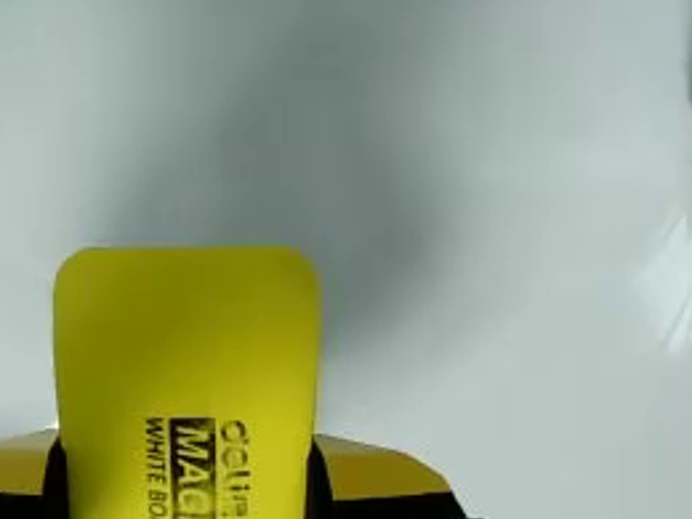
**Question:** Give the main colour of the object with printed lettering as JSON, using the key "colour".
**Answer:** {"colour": "yellow"}

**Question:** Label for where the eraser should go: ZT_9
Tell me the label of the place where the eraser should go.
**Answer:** The eraser should go to the place labelled ZT_9.

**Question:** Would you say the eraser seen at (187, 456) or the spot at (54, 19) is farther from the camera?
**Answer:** The spot at (54, 19).

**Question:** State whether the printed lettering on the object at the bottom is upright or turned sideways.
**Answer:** Turned sideways

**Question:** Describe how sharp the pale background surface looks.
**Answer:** The pale background looks soft and blurry, with a smudgy darker shadow or reflection across it.

